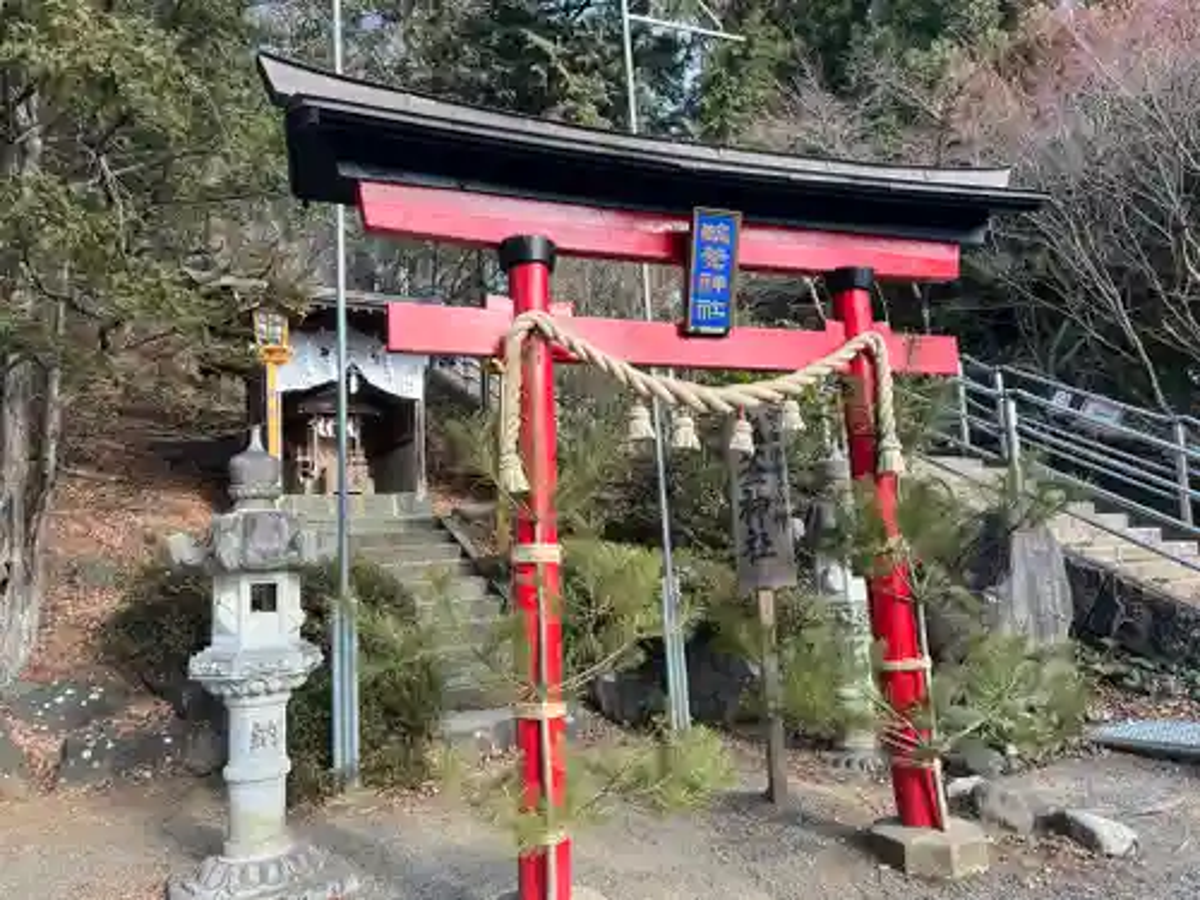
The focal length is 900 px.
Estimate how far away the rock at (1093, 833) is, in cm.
413.7
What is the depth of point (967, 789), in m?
4.816
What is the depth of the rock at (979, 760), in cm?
557.0
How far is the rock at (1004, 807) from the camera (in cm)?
440.6
